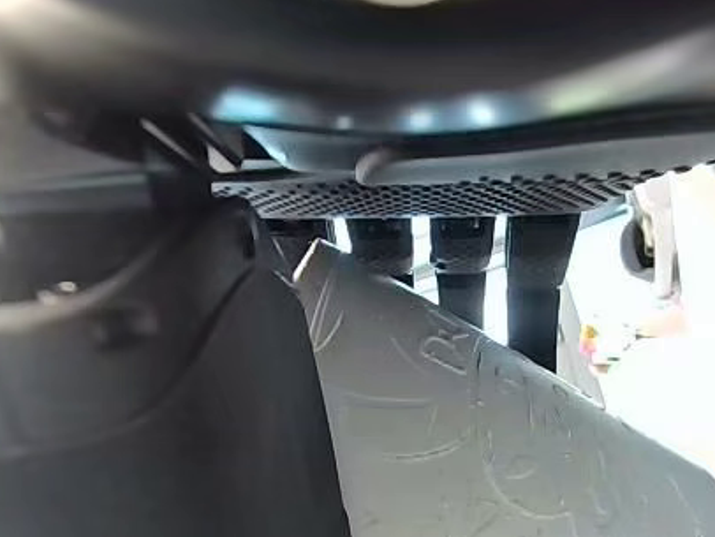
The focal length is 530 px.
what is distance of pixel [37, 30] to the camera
Approximately 4.6 centimetres.

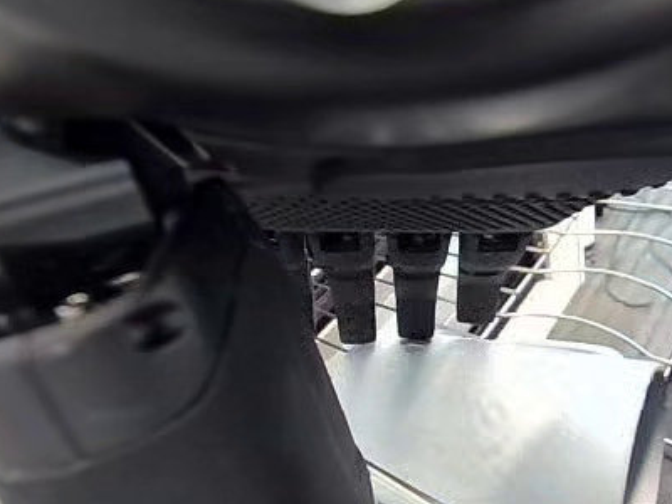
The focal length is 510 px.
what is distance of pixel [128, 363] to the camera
Approximately 4.8 centimetres.

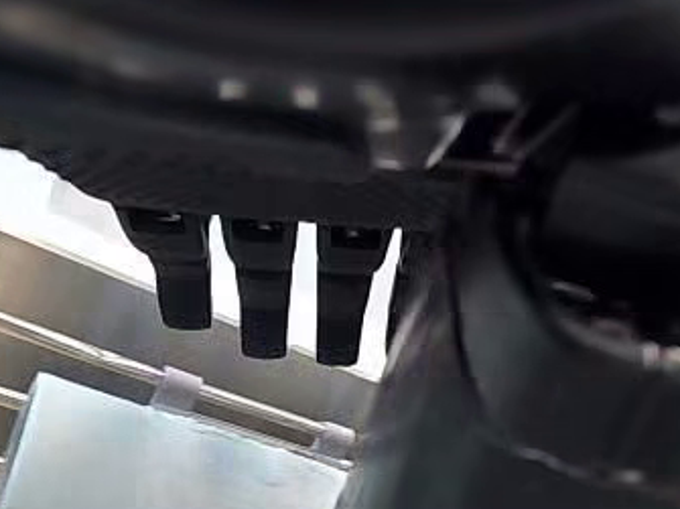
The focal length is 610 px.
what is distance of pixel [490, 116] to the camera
Approximately 5.7 centimetres.

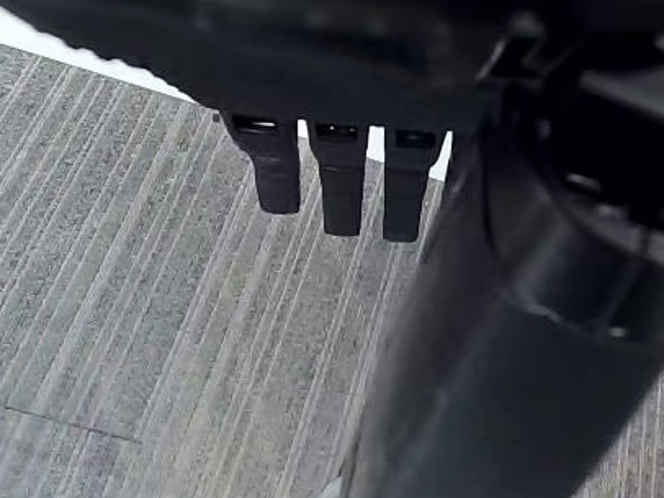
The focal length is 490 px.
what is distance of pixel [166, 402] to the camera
Approximately 61.0 centimetres.

